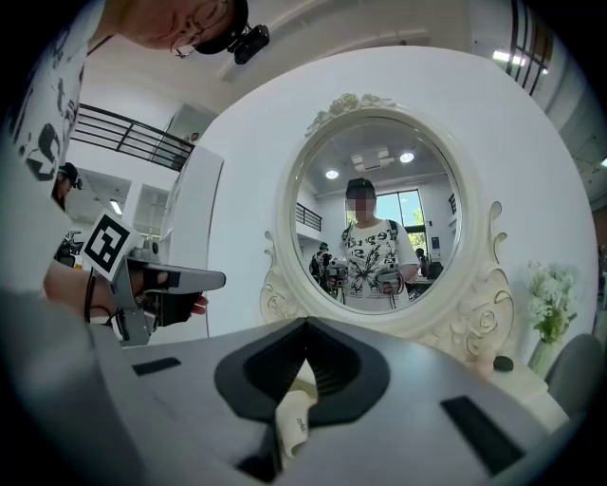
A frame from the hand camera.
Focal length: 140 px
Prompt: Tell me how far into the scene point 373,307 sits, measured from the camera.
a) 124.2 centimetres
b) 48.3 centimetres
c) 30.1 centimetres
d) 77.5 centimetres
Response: c) 30.1 centimetres

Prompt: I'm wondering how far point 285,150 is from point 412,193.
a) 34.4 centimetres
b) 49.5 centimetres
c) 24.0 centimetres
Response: b) 49.5 centimetres

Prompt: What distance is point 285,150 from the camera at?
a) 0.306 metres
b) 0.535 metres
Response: b) 0.535 metres

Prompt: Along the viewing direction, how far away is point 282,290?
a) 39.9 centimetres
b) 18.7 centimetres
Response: a) 39.9 centimetres

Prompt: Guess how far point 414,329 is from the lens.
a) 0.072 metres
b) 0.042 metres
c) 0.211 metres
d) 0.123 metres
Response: c) 0.211 metres

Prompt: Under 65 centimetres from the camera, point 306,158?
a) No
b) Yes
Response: b) Yes

